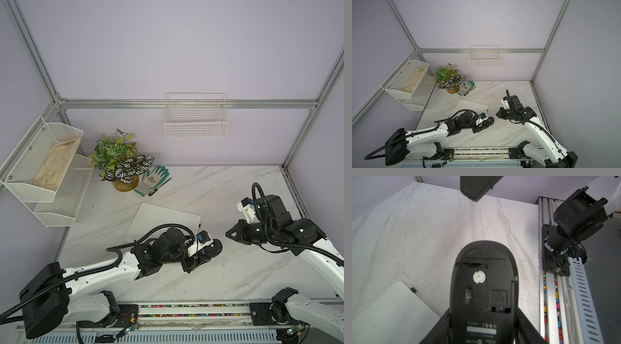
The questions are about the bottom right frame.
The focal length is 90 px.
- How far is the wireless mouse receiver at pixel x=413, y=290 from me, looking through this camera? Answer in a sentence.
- From where the picture was taken, the wireless mouse receiver at pixel x=413, y=290 is about 9.4 inches away.
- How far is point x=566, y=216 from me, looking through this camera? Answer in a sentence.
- From where the picture was taken, point x=566, y=216 is about 8.8 inches away.
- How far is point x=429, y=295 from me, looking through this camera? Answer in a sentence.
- From where the picture was taken, point x=429, y=295 is about 9.4 inches away.
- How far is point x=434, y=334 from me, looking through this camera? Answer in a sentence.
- From where the picture was taken, point x=434, y=334 is about 2.4 inches away.
